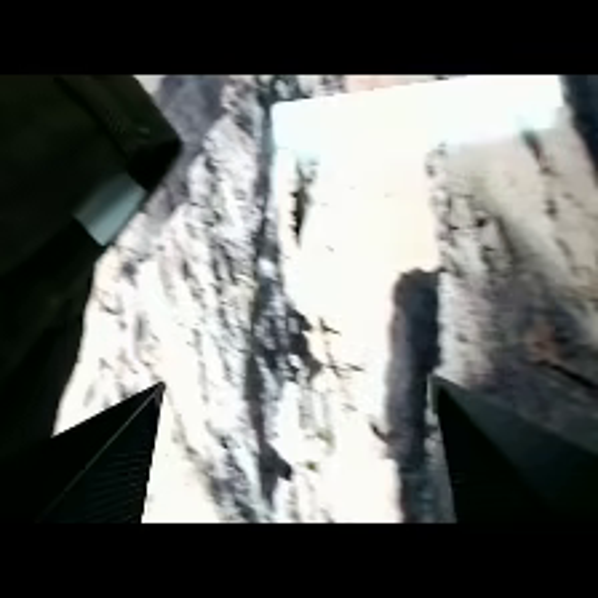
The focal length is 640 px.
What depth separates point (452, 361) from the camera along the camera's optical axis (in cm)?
31.8

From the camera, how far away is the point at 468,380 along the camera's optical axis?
0.315m

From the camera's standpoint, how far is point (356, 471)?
0.316 metres

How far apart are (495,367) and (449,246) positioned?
6.4 centimetres

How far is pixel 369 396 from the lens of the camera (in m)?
0.319

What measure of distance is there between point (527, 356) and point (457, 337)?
0.035 meters

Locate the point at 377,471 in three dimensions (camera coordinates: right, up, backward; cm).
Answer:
(4.9, -8.0, -31.5)

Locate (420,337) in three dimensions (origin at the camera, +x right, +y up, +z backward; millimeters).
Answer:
(71, -15, -321)

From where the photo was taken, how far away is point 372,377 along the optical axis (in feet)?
1.052

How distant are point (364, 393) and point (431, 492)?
58mm

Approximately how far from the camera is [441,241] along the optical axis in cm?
32.9

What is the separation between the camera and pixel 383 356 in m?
0.322

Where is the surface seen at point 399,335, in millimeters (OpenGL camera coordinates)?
(61, -14, -323)

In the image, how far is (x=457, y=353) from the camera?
0.318m

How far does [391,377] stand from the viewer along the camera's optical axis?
1.050 ft

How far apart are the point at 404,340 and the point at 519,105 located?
0.460 feet

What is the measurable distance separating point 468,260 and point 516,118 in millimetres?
82

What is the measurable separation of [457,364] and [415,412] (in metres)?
0.032
